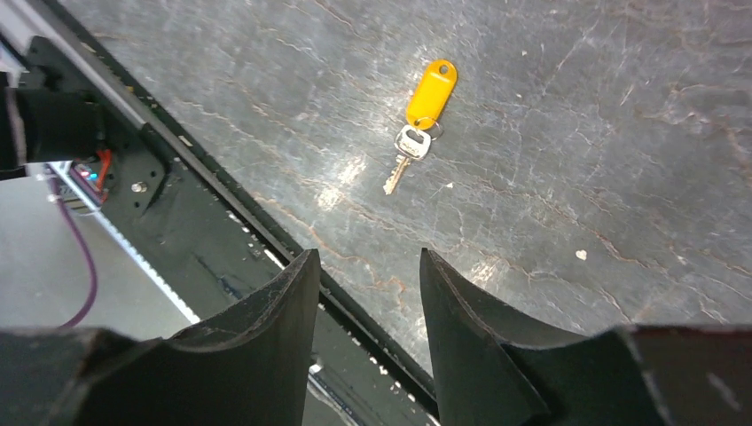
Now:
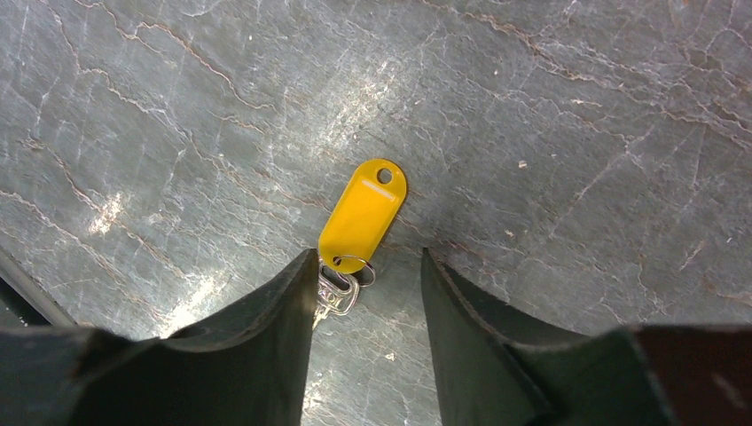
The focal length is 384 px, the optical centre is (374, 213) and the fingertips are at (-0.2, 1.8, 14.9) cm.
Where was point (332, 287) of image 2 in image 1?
[413, 143]
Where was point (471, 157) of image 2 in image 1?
[494, 52]
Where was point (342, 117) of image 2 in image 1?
[418, 38]
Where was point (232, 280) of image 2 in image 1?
[350, 149]
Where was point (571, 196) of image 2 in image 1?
[554, 68]
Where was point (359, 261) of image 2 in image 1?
[430, 120]
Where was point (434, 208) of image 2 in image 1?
[473, 86]
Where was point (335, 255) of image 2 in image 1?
[416, 119]
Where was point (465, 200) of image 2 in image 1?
[491, 78]
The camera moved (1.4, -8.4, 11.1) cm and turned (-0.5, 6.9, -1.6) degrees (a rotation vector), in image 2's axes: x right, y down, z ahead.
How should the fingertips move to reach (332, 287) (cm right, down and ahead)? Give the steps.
In image 1: (413, 143)
Lens distortion: small
With the camera's turn undone = (413, 143) rotated by (0.5, -6.9, 1.6) degrees = (369, 140)
Shift in y = 140 - 287 = -147 px
Pixels from centre = 140 - 213 = -73 px
Depth = (focal length · move down - pixels from centre · move ahead) / shift = (384 · (-8.4) - (-73) · 11.1) / (-147) = (-3225.6 - (-810.3)) / (-147) = -2415.3 / (-147) = 16.4 cm
Right of the camera = (x - centre x) · depth / focal length = (332 - 374) · 16.4 / 384 = -1.8 cm
Down from the camera = (y - centre y) · depth / focal length = (287 - 213) · 16.4 / 384 = 3.2 cm
Offset = (right, down, depth) - fingertips = (-1.8, 3.2, 16.4) - (-0.2, 1.8, 14.9) = (-1.6, 1.4, 1.5) cm
If I closed now, would that point be between the fingertips? no
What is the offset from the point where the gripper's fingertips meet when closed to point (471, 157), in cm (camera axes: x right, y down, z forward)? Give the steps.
In image 1: (494, 52)
Lens distortion: small
With the camera's turn undone = (494, 52) rotated by (0.5, -6.9, 1.6) degrees = (450, 56)
Shift in y = 56 - 157 = -101 px
Pixels from centre = 56 - 213 = -157 px
Depth = (focal length · move down - pixels from centre · move ahead) / shift = (384 · (-8.4) - (-157) · 11.1) / (-101) = (-3225.6 - (-1742.7)) / (-101) = -1482.9 / (-101) = 14.7 cm
Right of the camera = (x - centre x) · depth / focal length = (471 - 374) · 14.7 / 384 = 3.7 cm
Down from the camera = (y - centre y) · depth / focal length = (157 - 213) · 14.7 / 384 = -2.1 cm
Offset = (right, down, depth) - fingertips = (3.7, -2.1, 14.7) - (-0.2, 1.8, 14.9) = (3.9, -3.9, -0.2) cm
If I closed now, would that point be between the fingertips? no
